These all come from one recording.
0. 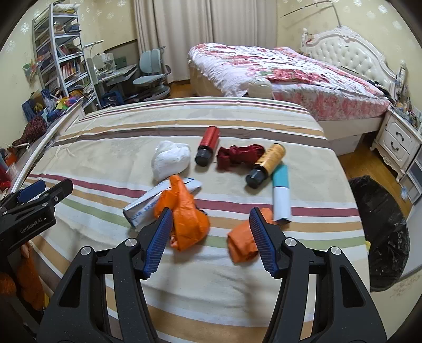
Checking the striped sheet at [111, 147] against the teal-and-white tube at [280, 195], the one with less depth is the teal-and-white tube.
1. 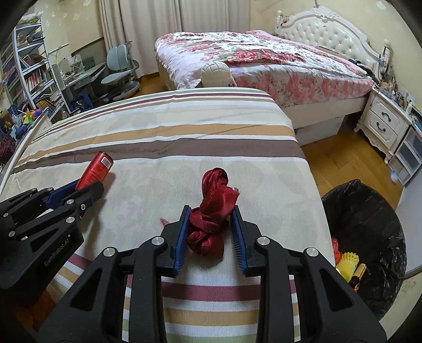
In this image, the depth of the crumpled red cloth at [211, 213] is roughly 10 cm.
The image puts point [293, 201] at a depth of 13 cm.
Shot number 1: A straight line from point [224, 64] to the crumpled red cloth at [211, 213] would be 45 cm long.
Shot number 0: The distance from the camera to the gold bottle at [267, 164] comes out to 18 cm.
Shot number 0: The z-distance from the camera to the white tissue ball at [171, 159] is 18 cm.
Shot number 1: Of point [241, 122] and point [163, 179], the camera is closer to point [163, 179].
